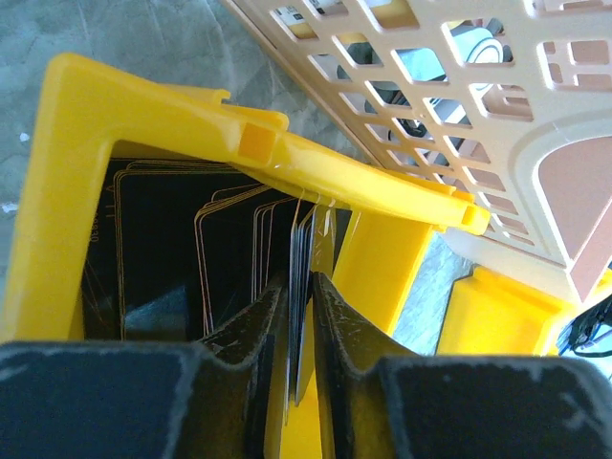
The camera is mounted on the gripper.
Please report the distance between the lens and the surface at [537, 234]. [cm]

16.8 centimeters.

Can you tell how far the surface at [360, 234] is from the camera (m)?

0.209 meters.

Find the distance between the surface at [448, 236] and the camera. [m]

0.260 meters.

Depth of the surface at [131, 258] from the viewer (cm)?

13.5 centimeters.

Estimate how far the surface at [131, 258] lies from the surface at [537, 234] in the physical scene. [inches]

6.8 inches.

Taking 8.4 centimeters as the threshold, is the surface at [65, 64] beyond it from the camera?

No.

